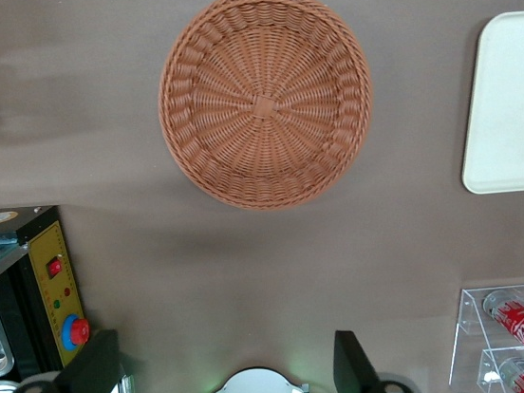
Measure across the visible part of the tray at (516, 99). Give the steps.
True size ≈ 27.1 cm
Opposite edges: (509, 12), (509, 192)
Apparent size = 192 − 12 = 180 px
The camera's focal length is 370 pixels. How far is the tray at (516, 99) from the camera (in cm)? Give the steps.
Distance = focal length × true size / apparent size = 370 × 27.1 / 180 = 55.7 cm
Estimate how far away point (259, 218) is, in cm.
62.1
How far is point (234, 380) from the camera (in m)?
0.71
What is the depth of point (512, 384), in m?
0.63
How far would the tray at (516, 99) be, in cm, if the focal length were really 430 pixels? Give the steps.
Distance = focal length × true size / apparent size = 430 × 27.1 / 180 = 64.7 cm
